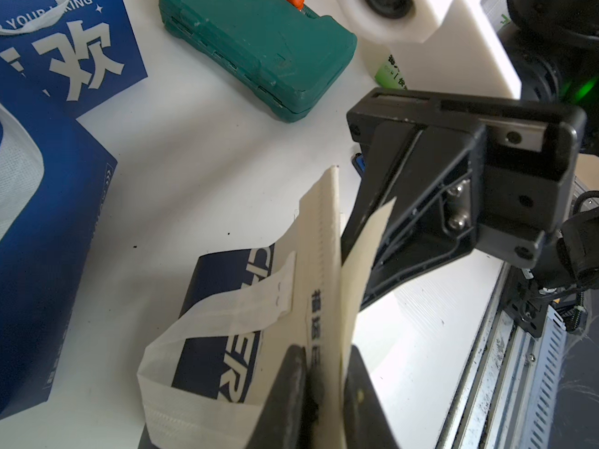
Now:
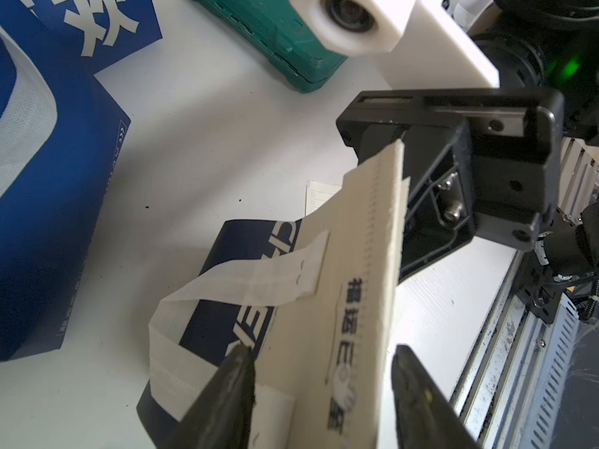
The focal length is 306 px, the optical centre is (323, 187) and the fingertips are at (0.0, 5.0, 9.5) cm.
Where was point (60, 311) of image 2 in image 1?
[47, 363]
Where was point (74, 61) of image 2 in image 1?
[60, 112]
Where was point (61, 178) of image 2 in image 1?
[48, 229]
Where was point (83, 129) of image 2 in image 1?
[69, 176]
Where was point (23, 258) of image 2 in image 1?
[9, 315]
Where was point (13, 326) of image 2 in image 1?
[0, 386]
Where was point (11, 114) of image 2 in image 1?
out of view
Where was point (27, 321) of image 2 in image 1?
[13, 379]
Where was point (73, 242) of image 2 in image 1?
[59, 291]
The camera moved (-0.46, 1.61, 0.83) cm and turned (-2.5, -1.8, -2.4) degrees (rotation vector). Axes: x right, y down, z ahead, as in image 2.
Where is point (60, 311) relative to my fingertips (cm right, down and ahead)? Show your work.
Match in image 1: (47, 363)
Lens distortion: small, but non-square pixels can throw off triangulation
Depth ≈ 22.4 cm
Right of the camera ≈ -19.4 cm
Down from the camera ≈ 8.5 cm
Offset = (right, down, depth) - fingertips = (-19.4, 8.5, 22.4) - (0.0, 5.0, 9.5) = (-19.4, 3.5, 12.9) cm
Would the fingertips close on that exact spot? no
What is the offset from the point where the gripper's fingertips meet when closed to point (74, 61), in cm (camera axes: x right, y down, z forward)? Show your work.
Match in image 1: (60, 112)
Lens distortion: small, but non-square pixels can throw off triangulation
Depth ≈ 22.5 cm
Right of the camera ≈ -18.4 cm
Down from the camera ≈ -8.7 cm
Offset = (right, down, depth) - fingertips = (-18.4, -8.7, 22.5) - (0.0, 5.0, 9.5) = (-18.4, -13.7, 13.0) cm
Would the fingertips close on that exact spot? no
